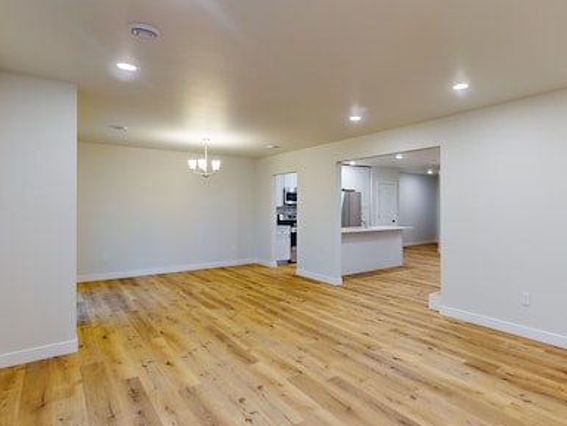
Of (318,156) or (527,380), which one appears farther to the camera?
(318,156)

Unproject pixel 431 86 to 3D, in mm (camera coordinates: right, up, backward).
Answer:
(1400, 1182, -3247)

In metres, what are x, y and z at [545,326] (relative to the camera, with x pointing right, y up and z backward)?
(2.61, -1.12, -3.36)

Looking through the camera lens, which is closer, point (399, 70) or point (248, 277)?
point (399, 70)

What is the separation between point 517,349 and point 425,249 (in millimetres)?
7471

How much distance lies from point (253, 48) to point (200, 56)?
1.52ft

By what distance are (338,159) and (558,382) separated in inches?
168

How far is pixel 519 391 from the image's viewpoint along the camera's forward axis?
2517 millimetres

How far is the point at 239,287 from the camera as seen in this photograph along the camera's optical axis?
6.19 m

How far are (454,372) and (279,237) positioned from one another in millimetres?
5814

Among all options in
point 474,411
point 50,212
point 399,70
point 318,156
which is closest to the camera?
point 474,411

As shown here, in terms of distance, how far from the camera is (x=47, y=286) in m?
3.57

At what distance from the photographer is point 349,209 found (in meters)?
8.63

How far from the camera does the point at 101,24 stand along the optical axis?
2.41m

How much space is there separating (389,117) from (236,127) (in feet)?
6.94

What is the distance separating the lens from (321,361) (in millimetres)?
3216

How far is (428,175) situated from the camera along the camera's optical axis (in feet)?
38.0

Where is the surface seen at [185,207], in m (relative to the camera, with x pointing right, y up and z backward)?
(-1.91, 0.12, -7.74)

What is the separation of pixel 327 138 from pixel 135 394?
433cm

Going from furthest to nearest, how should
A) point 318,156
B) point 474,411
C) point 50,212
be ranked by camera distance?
point 318,156
point 50,212
point 474,411

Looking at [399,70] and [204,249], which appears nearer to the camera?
[399,70]

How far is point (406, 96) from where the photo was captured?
3.59 m

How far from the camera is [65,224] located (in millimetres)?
3614
